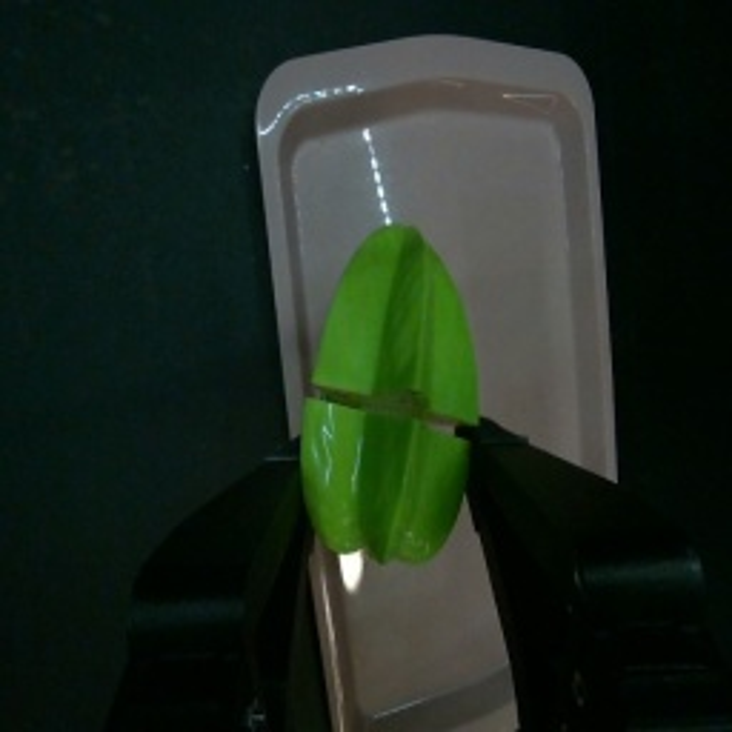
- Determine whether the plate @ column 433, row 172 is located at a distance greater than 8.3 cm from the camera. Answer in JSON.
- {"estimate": true}
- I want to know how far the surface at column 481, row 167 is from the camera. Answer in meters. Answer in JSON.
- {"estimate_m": 0.185}
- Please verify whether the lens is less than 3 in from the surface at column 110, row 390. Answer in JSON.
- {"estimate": false}
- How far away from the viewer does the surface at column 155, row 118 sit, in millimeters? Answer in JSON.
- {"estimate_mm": 150}
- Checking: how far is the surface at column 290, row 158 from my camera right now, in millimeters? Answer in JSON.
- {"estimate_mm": 161}
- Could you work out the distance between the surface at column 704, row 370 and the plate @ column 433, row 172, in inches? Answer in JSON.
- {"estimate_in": 6.7}
